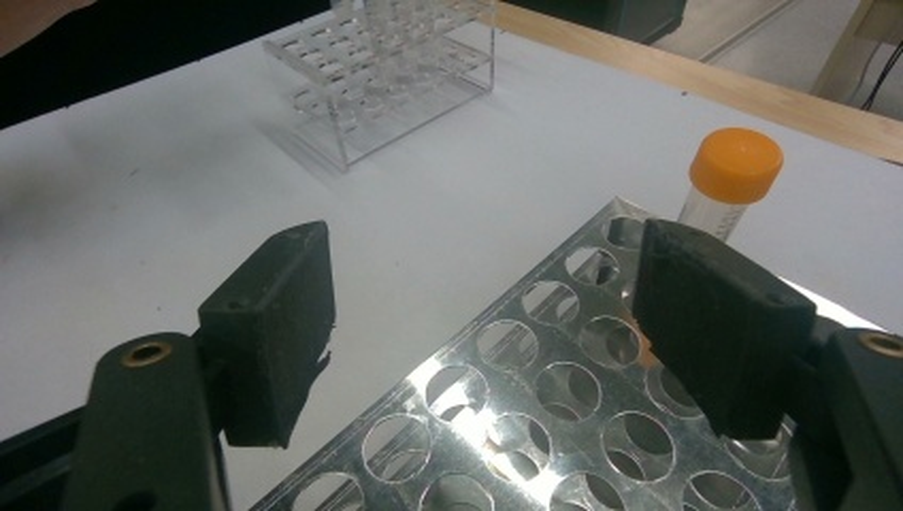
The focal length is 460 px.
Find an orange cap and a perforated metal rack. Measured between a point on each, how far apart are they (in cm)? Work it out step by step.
Orange cap: at (737, 160), depth: about 12.3 cm
Perforated metal rack: at (539, 420), depth: about 13.2 cm
Offset in the image plane: about 8.9 cm
Depth offset = 13.2 - 12.3 = 0.9 cm
Distance = sqrt(offset in the image plane^2 + depth offset^2) = sqrt(8.9^2 + 0.9^2) = 8.9 cm
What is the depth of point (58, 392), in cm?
22.9
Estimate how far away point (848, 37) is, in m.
1.197
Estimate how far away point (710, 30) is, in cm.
199.7
